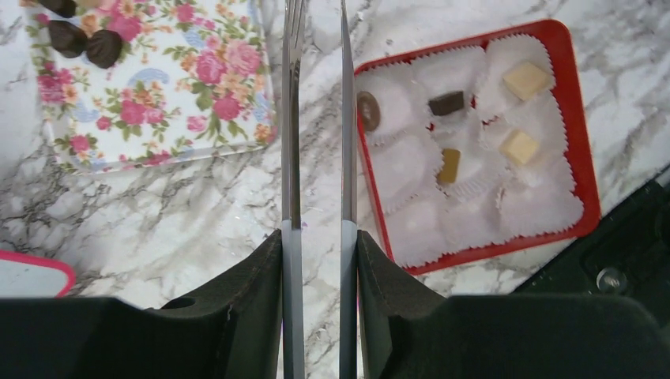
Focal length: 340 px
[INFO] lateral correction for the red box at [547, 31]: Right by 19 cm
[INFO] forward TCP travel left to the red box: 21 cm
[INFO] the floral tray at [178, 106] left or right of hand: Left
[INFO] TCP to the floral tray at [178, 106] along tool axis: 20 cm
